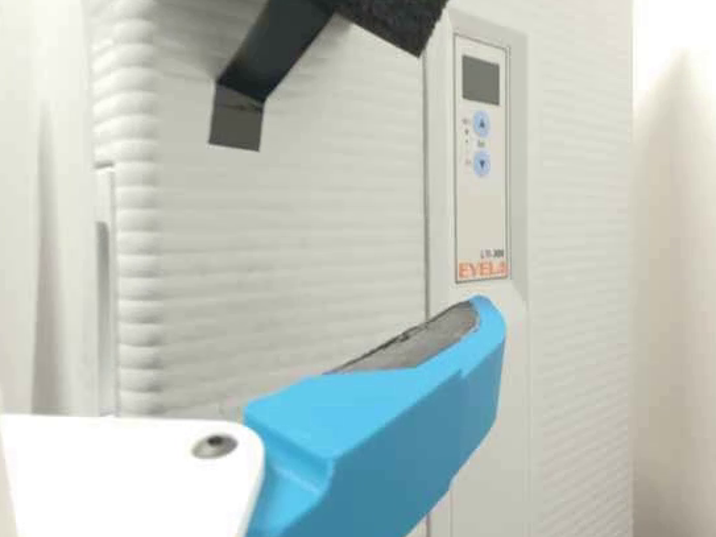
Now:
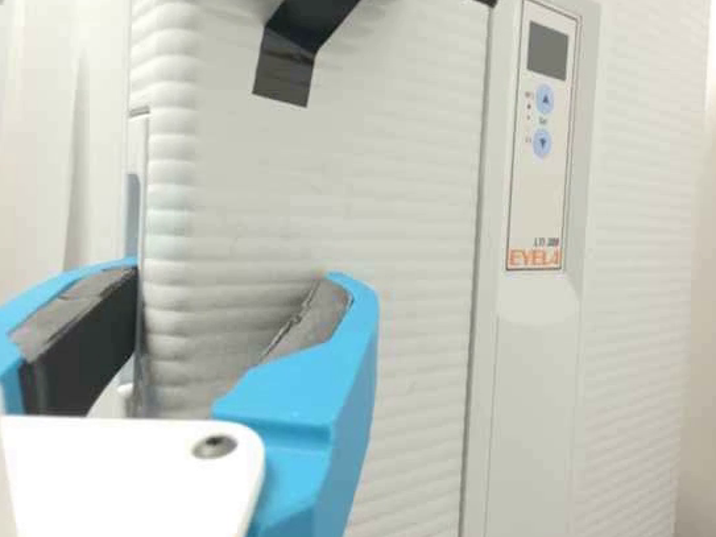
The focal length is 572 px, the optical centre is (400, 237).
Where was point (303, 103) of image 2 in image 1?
[256, 148]
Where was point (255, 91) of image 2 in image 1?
[211, 141]
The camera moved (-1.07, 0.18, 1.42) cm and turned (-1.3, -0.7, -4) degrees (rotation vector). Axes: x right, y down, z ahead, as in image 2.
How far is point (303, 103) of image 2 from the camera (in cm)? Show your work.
In image 1: (256, 148)
Lens distortion: small
Without the rotation = (256, 148) rotated by (1.3, 0.7, 4) degrees = (270, 125)
Disparity in x = 270 - 303 = -33 px
Pixels from centre = 270 - 400 = -130 px
Depth = (focal length × move right - pixels from centre × move ahead) / disparity = (572 × (-1.07) - (-130) × 1.42) / (-33) = (-612.04 - (-184.6)) / (-33) = -427.44 / (-33) = 13.0 cm
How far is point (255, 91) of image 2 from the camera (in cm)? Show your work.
In image 1: (211, 141)
Lens distortion: small
Without the rotation = (211, 141) rotated by (1.3, 0.7, 4) degrees = (226, 115)
Disparity in x = 226 - 255 = -29 px
Pixels from centre = 226 - 400 = -174 px
Depth = (focal length × move right - pixels from centre × move ahead) / disparity = (572 × (-1.07) - (-174) × 1.42) / (-29) = (-612.04 - (-247.08)) / (-29) = -364.96 / (-29) = 12.6 cm
